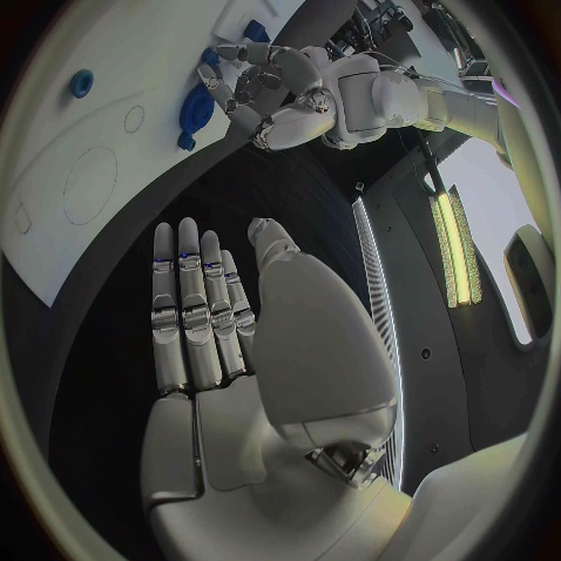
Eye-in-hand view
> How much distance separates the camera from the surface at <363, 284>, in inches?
76.2 in
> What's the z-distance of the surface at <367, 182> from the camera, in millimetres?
2561 mm
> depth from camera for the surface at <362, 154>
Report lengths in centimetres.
223.4 cm
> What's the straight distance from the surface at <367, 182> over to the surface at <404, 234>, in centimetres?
128.0 cm
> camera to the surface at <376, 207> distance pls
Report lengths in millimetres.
2354 mm
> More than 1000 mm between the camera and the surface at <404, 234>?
Yep
